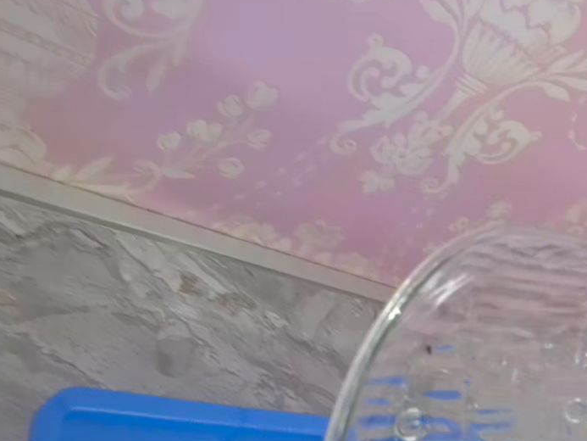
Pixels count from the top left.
Question: What's the z-distance of pixel x=209, y=192 from the camera? Use a full sentence.
Answer: The distance between the camera and pixel x=209, y=192 comes out to 498 mm.

Question: Checking: how far is pixel x=0, y=251 from my camera right now? Use a full sentence.
Answer: The distance from the camera to pixel x=0, y=251 is 400 mm.

Question: Along the viewing direction, how far away is pixel x=337, y=229? Use a full sentence.
Answer: The camera is separated from pixel x=337, y=229 by 548 mm.

Question: Do you think pixel x=572, y=182 or pixel x=81, y=264 is closer to the camera? Use a full sentence.
Answer: From the camera's viewpoint, the closer of pixel x=572, y=182 and pixel x=81, y=264 is pixel x=81, y=264.

Question: Which is nearer to the camera, would you say: pixel x=352, y=44 or pixel x=224, y=271? Use a full sentence.
Answer: In the comparison between pixel x=352, y=44 and pixel x=224, y=271, the closer to the camera is pixel x=352, y=44.

Question: what's the real distance pixel x=572, y=182 to pixel x=81, y=264
Use a full sentence.
Answer: Pixel x=81, y=264 lies at a distance from pixel x=572, y=182 of about 428 mm.

